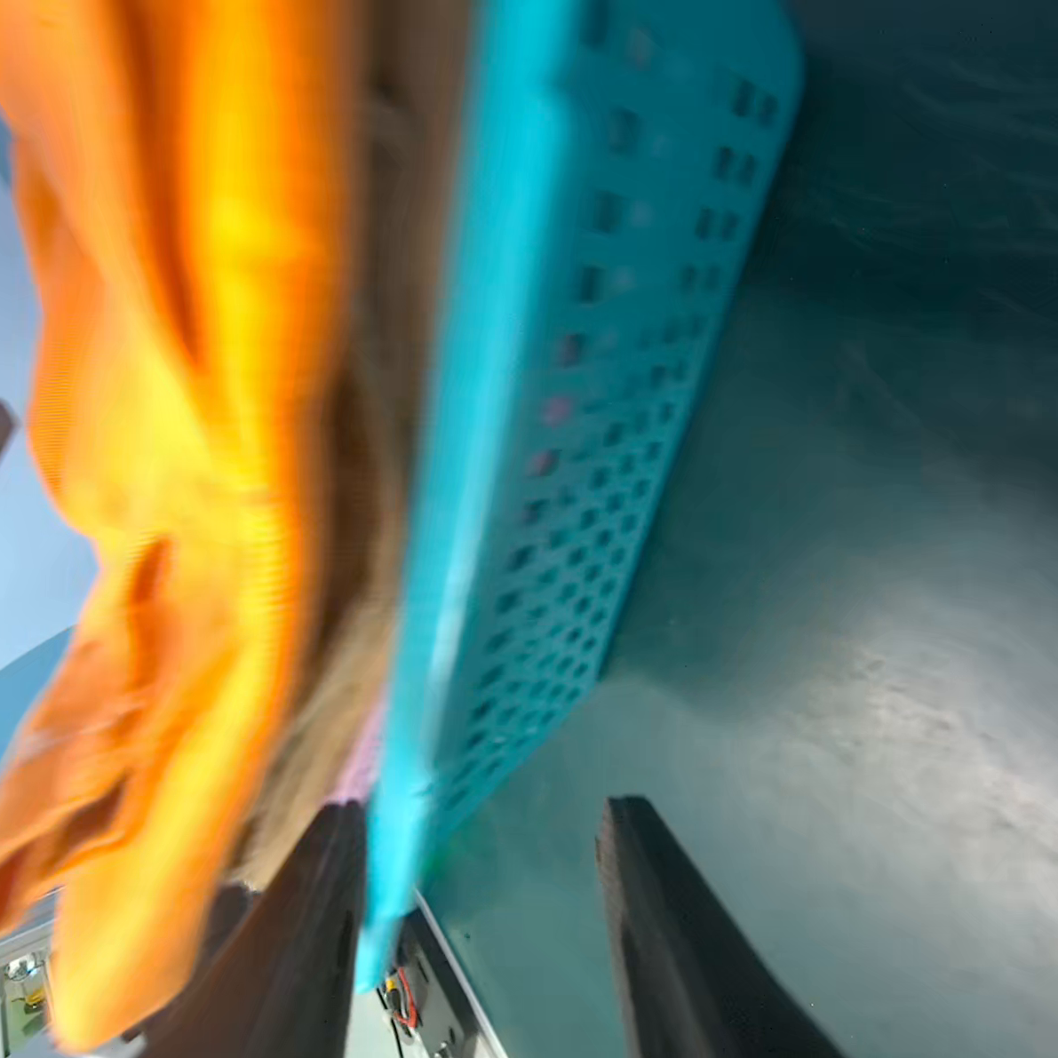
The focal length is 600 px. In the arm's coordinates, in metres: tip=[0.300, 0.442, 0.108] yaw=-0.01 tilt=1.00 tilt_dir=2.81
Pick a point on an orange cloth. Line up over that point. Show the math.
Orange cloth: at (178, 108)
Going straight down, the gripper lands at: (809, 699)
Offset right in the picture: about -0.018 m
Offset up in the picture: about 0.099 m
Picture right, in the arm's axes = (cos(yaw), sin(yaw)) = (cos(-0.01), sin(-0.01)) = (1.000, -0.010)
Picture up, in the arm's axes = (-sin(yaw), cos(yaw)) = (0.010, 1.000)
Move = offset right * picture right + offset up * picture up = -0.018 * (1.000, -0.010) + 0.099 * (0.010, 1.000) = (-0.017, 0.099) m
New position = tip + move = (0.300, 0.442) + (-0.017, 0.099) = (0.283, 0.541) m
Distance to move = sqrt((-0.017)^2 + 0.099^2) = 0.100 m
Already lined up (within 0.02 m)? 0.100 >= 0.02, so no
